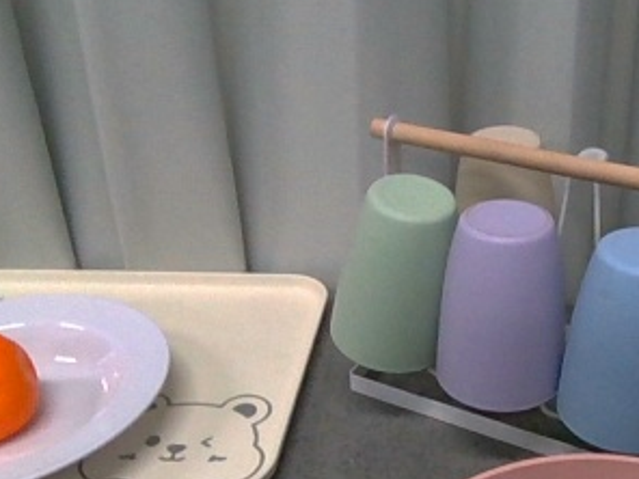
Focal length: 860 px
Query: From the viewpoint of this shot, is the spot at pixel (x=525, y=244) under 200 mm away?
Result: no
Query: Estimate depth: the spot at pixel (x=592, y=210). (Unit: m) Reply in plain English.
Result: The spot at pixel (x=592, y=210) sits 0.552 m from the camera.
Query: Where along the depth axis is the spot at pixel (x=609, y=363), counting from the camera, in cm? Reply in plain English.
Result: The distance from the camera to the spot at pixel (x=609, y=363) is 43.2 cm.
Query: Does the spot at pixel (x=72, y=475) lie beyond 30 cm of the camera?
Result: yes
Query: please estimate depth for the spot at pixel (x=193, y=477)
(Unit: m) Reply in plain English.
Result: The estimated depth of the spot at pixel (x=193, y=477) from the camera is 0.537 m.
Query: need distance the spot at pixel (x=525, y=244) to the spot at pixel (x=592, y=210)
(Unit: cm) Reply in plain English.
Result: Going straight from the spot at pixel (x=525, y=244) to the spot at pixel (x=592, y=210) covers 12.5 cm.
